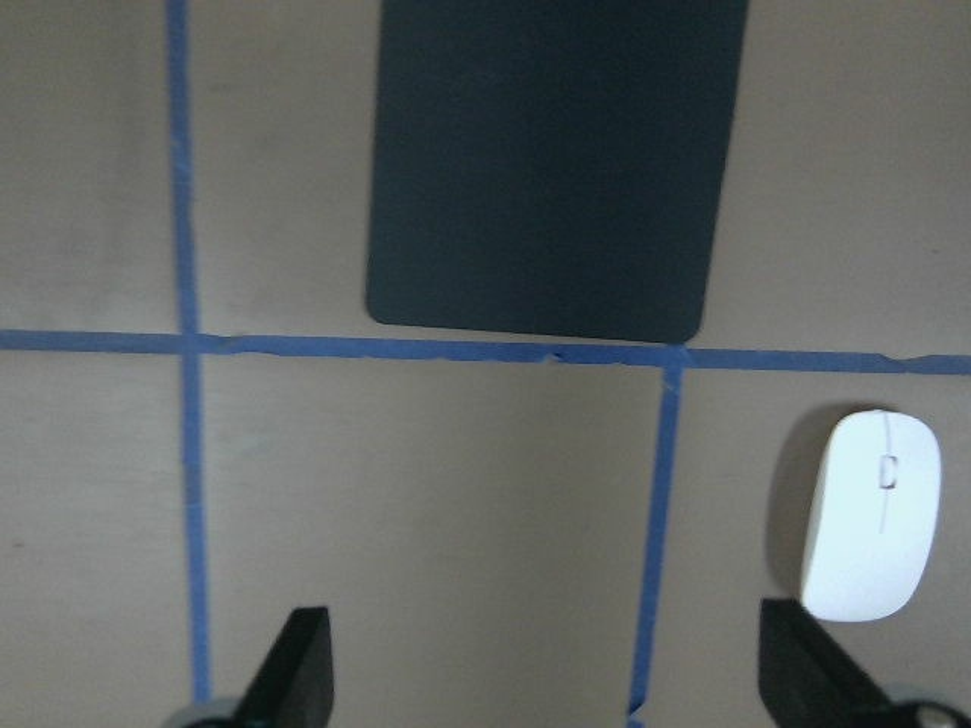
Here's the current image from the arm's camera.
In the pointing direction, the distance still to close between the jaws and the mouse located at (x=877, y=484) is 17.2 cm.
